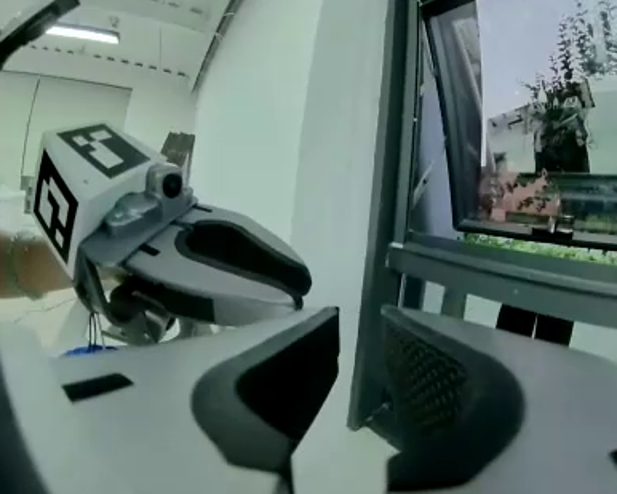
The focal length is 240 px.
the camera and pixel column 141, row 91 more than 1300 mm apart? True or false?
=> True
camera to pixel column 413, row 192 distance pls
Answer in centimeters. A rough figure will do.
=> 58 cm
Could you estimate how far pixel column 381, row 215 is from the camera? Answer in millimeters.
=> 619 mm
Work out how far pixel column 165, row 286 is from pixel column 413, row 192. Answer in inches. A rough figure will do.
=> 23 in
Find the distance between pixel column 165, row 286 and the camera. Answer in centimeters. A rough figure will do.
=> 13 cm
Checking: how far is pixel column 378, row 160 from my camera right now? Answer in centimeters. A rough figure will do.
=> 59 cm
